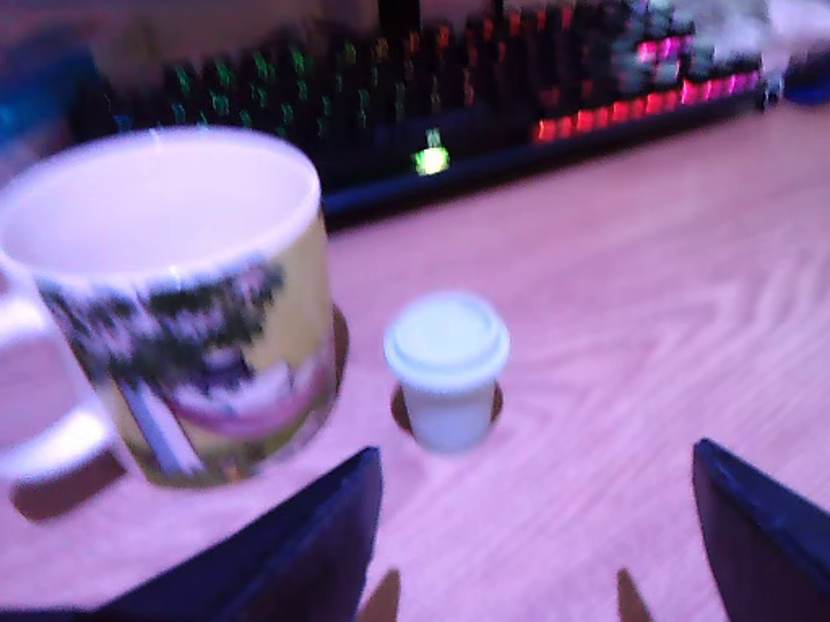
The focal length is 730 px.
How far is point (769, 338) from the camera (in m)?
0.276
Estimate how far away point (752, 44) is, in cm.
47.1
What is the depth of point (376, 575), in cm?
19.6
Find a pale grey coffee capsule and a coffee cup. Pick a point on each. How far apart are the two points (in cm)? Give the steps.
Pale grey coffee capsule: pixel (445, 369), depth ~ 20.4 cm
Coffee cup: pixel (176, 314), depth ~ 17.4 cm
Difference across the image ~ 6.3 cm
Depth difference = 20.4 - 17.4 = 3.0 cm
Straight-line distance = sqrt(difference across the image**2 + depth difference**2) = sqrt(6.3**2 + 3.0**2) = 7.0 cm
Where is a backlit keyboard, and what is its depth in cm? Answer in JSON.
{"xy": [517, 93], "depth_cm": 36.9}
